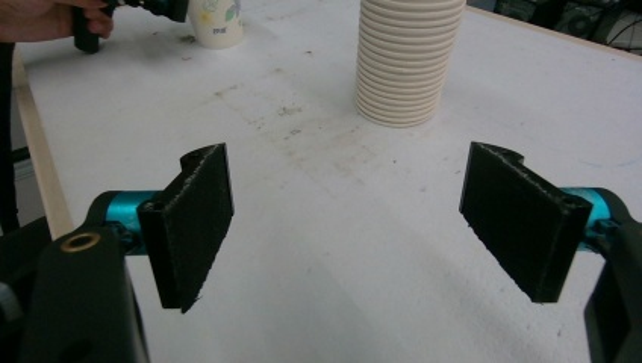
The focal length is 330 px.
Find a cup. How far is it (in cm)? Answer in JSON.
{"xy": [211, 23], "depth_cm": 35.9}
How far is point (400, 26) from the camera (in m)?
0.215
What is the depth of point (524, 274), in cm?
8.1
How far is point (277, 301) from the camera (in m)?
0.169
